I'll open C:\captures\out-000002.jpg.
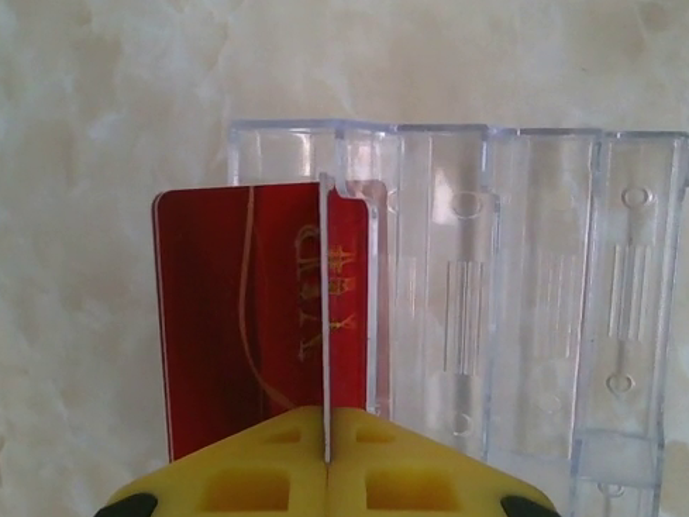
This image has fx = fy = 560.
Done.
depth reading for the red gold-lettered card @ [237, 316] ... 107 mm
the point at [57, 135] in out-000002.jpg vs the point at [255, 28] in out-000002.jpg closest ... the point at [255, 28] in out-000002.jpg
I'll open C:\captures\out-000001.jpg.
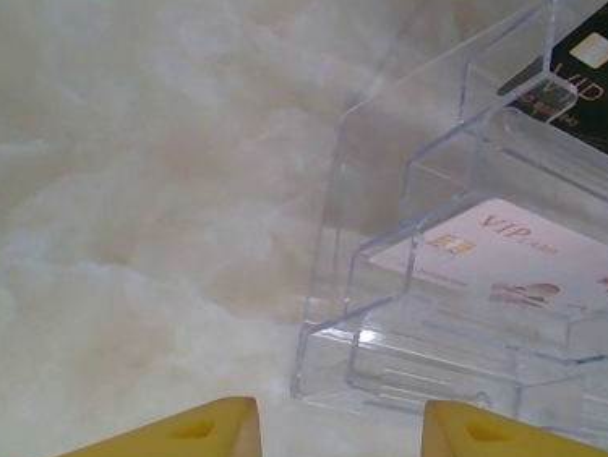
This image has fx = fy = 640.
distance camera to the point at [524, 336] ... 260 mm
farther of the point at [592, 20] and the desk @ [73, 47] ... the desk @ [73, 47]
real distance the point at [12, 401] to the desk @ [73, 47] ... 101 mm
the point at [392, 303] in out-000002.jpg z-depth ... 205 mm
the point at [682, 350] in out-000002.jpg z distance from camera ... 181 mm
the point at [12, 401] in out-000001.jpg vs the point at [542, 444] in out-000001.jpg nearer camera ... the point at [542, 444] in out-000001.jpg
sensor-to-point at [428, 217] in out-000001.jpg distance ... 175 mm
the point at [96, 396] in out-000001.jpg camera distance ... 179 mm
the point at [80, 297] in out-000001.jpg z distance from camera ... 181 mm
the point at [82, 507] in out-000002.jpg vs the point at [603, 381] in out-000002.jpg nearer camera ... the point at [603, 381] in out-000002.jpg
